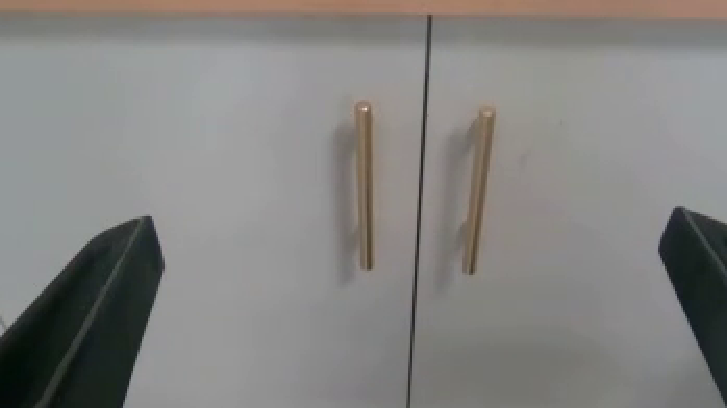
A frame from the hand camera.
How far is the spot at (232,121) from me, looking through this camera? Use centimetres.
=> Maybe 47.7 centimetres.
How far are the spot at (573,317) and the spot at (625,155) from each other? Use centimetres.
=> Close to 17.4 centimetres.
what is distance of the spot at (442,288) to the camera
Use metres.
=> I'd estimate 0.576 metres.
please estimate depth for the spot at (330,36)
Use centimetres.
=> I'd estimate 43.2 centimetres.
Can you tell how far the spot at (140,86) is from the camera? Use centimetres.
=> Roughly 46.2 centimetres.
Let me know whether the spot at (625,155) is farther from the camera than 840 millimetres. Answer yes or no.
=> No
